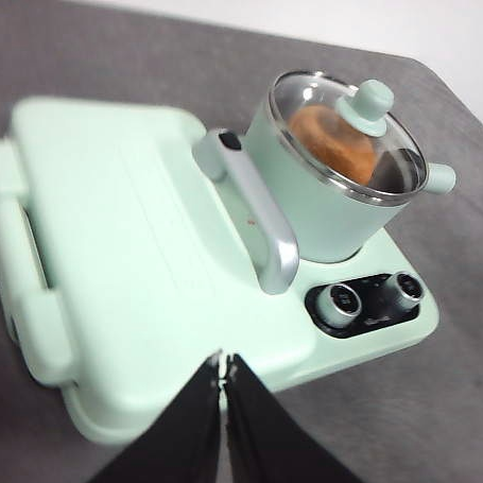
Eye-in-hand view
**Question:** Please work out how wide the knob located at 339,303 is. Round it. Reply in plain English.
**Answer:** 3 cm or so.

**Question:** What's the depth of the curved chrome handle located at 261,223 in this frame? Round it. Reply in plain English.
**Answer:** That's 34 cm.

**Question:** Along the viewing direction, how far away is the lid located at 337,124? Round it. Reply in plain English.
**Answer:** It's 43 cm away.

